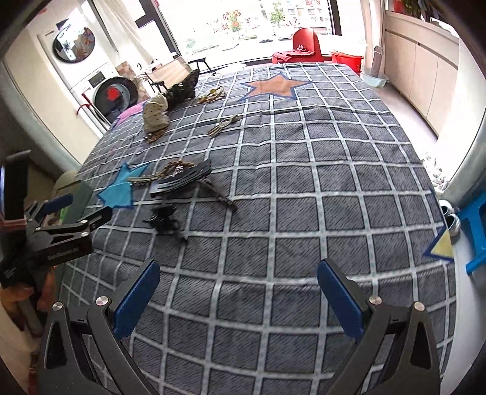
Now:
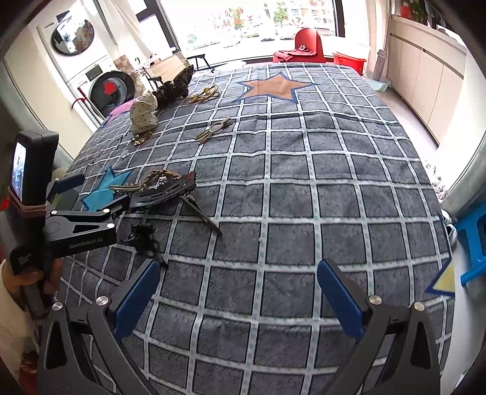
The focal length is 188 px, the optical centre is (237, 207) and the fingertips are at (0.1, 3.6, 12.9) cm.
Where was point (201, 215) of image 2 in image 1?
[217, 196]
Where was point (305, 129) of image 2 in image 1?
[304, 121]
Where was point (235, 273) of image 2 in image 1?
[250, 241]
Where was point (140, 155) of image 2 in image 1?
[154, 151]
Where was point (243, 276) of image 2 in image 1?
[257, 243]
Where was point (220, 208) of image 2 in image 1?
[234, 189]
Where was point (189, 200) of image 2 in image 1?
[207, 182]
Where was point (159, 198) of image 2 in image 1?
[177, 184]
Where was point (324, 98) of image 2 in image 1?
[321, 94]
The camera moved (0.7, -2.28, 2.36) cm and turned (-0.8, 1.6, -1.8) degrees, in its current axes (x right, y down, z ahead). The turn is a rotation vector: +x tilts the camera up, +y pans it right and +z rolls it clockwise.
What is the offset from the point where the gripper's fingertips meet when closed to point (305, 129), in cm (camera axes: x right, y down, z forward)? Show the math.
Match in image 1: (304, 121)
Lens distortion: too large to triangulate
Depth ~ 20.1 cm
Right of the camera ~ 8.1 cm
Down from the camera ~ -9.5 cm
From the fingertips = (right, down, depth) - fingertips = (8.1, -9.5, 20.1) - (0.1, 3.6, 12.9) = (8.0, -13.1, 7.2) cm
Would closing now pinch that exact spot? no
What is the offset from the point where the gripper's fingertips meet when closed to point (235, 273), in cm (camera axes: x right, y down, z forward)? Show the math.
Match in image 1: (250, 241)
Lens distortion: too large to triangulate
Depth ~ 13.6 cm
Right of the camera ~ -0.2 cm
Down from the camera ~ 5.0 cm
From the fingertips = (right, down, depth) - fingertips = (-0.2, 5.0, 13.6) - (0.1, 3.6, 12.9) = (-0.3, 1.4, 0.7) cm
Would closing now pinch that exact spot? maybe
